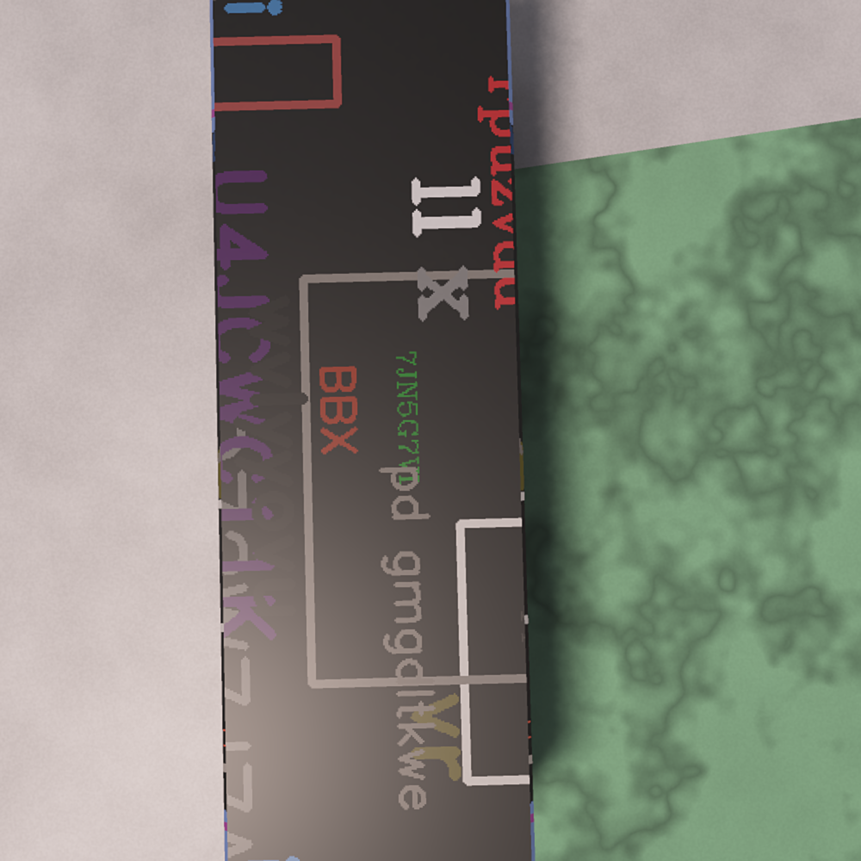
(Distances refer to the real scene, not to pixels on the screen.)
The spot at pixel (259, 641) lies at a distance from the spot at pixel (321, 313) of about 7.1 centimeters.
The distance from the camera to the spot at pixel (259, 641) is 26.0 centimeters.
Of the spot at pixel (235, 574) and the spot at pixel (816, 192), the more remote from the camera is the spot at pixel (816, 192).
Relative to the camera, the spot at pixel (321, 313) sits at a depth of 26.4 centimeters.
